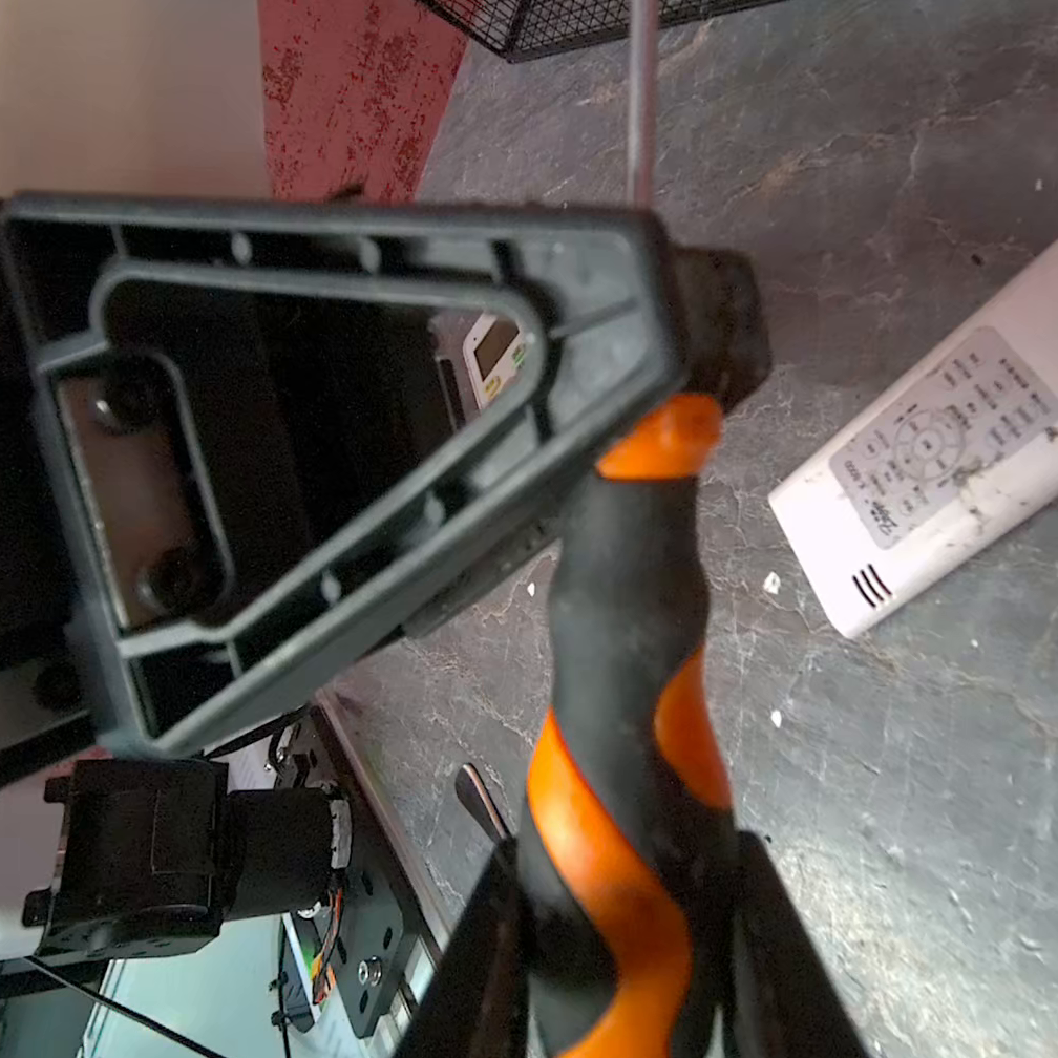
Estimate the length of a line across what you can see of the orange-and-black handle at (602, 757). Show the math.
Real span ≈ 2.1 cm
Edges: (533, 757), (721, 757)
Span in pixels = 721 - 533 = 188 px
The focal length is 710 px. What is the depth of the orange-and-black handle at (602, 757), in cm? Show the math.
Distance from the camera = focal length × real span / span in pixels = 710 × 2.1 / 188 = 7.9 cm
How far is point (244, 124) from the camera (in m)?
0.116
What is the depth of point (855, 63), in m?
0.284
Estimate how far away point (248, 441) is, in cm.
9.2
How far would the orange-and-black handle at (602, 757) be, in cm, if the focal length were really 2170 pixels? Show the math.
Distance from the camera = focal length × real span / span in pixels = 2170 × 2.1 / 188 = 24.2 cm
